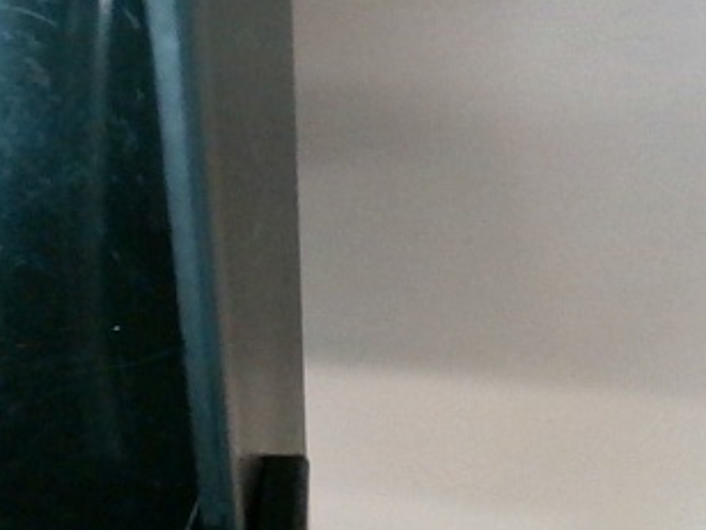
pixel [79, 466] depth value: 0.249 m
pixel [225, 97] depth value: 0.124 m
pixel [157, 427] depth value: 0.241 m
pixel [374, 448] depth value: 0.440 m
